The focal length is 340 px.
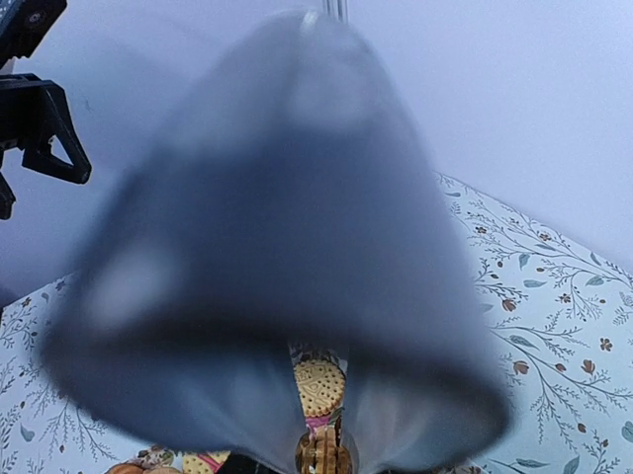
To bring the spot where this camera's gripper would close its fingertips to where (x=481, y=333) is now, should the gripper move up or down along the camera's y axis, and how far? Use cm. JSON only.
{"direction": "down", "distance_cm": 3.8}

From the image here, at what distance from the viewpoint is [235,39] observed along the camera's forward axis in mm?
459

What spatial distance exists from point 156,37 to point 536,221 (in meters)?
0.594

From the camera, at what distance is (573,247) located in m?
0.353

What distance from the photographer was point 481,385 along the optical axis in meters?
0.233

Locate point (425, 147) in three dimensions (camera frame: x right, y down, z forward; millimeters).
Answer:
(180, -146, 532)

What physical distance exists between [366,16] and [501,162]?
1.095 feet

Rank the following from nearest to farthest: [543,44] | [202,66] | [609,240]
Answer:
[543,44] < [609,240] < [202,66]

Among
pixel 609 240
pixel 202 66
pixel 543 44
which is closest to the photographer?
pixel 543 44

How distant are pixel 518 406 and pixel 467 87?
16.07 inches

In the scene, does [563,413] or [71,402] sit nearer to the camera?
[563,413]

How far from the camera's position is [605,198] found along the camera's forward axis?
311 millimetres

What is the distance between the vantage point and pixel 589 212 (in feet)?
1.104

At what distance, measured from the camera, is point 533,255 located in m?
0.351

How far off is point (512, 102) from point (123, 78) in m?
0.534

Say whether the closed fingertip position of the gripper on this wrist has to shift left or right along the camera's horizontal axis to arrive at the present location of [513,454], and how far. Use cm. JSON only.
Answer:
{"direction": "right", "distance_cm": 14.3}

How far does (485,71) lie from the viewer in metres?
0.383

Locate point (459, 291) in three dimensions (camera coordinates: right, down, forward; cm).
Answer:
(14.3, 5.8, 31.8)

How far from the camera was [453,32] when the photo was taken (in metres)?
0.389

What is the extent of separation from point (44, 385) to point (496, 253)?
1.731 ft

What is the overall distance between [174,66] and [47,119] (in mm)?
296

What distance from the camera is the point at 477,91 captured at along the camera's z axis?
0.408 m

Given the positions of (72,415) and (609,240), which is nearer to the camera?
(72,415)

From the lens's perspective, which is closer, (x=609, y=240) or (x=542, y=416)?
(x=542, y=416)

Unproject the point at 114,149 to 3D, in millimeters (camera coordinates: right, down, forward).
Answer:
(-299, -125, 422)

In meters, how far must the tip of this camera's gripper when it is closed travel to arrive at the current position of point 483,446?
0.185

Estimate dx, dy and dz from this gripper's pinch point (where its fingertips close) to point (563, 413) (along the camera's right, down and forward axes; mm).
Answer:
(199, 93, 104)
